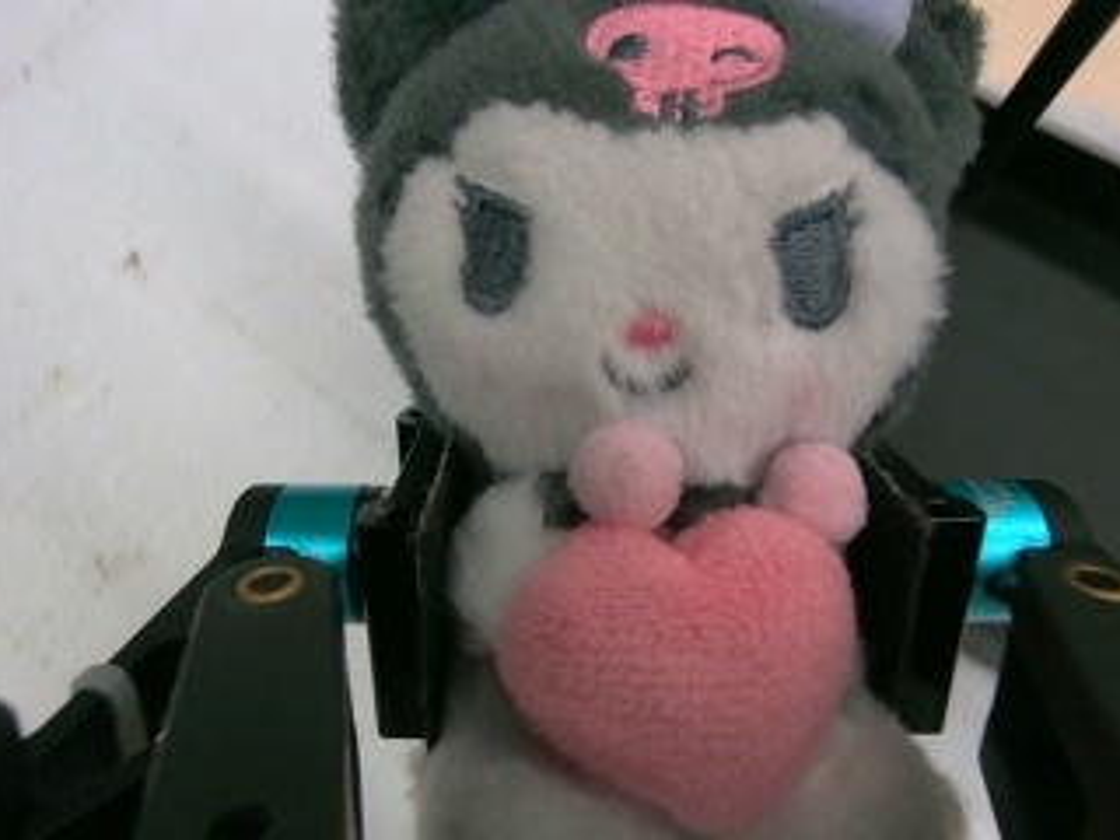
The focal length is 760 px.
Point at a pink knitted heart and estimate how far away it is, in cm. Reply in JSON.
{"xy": [680, 642], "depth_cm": 4.7}
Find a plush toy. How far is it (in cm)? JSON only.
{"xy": [663, 166], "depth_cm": 5.4}
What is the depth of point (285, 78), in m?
0.31
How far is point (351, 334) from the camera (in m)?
0.27
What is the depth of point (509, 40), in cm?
6.1
